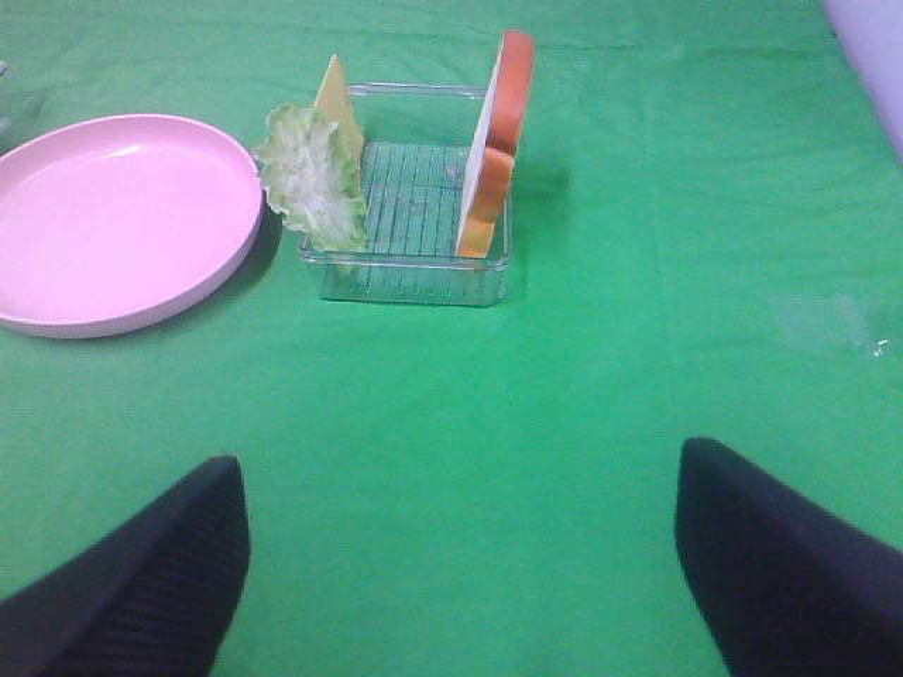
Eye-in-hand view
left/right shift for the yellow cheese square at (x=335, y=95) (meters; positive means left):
+0.08
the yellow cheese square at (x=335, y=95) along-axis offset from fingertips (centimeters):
43
